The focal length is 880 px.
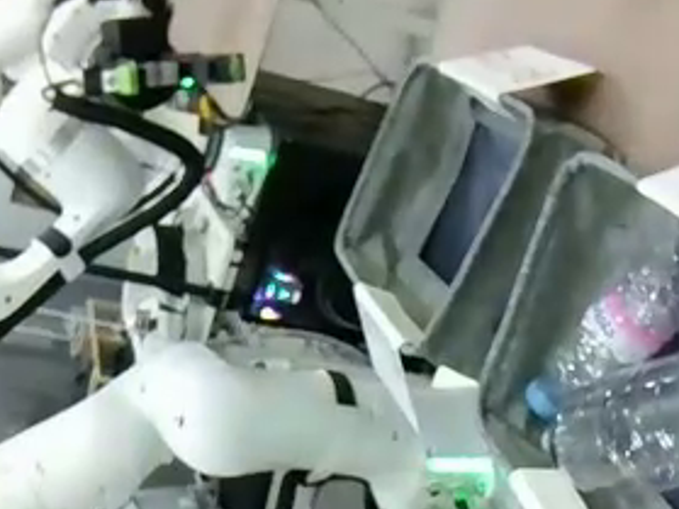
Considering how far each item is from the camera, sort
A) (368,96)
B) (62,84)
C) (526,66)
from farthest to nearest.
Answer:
(368,96) > (62,84) > (526,66)

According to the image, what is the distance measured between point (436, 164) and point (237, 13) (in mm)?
1250

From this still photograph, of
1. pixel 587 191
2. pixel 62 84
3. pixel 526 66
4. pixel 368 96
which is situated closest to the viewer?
pixel 587 191

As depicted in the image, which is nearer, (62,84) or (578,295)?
(578,295)

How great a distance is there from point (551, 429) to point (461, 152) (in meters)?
0.385

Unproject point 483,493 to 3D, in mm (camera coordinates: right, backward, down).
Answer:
(161, -954, 263)

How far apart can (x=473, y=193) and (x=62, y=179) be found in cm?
43.9

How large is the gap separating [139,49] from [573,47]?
399 mm

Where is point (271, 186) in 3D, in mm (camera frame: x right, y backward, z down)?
(-151, -1986, -154)

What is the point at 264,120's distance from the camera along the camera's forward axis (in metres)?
2.048

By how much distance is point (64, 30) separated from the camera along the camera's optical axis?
83.7 centimetres

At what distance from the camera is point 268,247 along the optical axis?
7.068ft

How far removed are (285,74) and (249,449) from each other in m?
1.775

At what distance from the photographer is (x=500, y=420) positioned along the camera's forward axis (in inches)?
25.53

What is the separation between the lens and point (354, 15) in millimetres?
2439

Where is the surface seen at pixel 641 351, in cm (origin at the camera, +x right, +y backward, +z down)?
(20.1, -56.7, 6.1)

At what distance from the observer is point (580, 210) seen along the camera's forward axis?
0.614m

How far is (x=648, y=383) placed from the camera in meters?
0.565

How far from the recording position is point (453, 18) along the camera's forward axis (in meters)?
1.020

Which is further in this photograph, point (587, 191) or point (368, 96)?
point (368, 96)

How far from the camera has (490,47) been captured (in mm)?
929

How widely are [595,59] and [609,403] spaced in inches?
12.87
